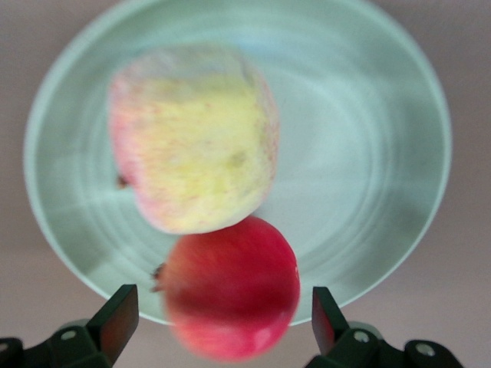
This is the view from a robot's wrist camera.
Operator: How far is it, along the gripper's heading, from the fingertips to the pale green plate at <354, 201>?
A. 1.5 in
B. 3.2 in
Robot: A. 1.5 in
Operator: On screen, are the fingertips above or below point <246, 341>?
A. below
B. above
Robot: B. above
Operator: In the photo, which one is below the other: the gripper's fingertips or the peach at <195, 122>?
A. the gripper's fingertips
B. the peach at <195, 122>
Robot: A. the gripper's fingertips
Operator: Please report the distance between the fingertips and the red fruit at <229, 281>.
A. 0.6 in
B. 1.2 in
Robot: B. 1.2 in
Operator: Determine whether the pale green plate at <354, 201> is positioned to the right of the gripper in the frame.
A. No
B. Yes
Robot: B. Yes
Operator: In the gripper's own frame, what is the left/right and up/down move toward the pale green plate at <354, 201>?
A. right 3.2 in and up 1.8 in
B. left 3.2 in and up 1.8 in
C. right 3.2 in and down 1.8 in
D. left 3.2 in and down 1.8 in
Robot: A. right 3.2 in and up 1.8 in
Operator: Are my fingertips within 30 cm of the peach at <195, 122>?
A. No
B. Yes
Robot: B. Yes
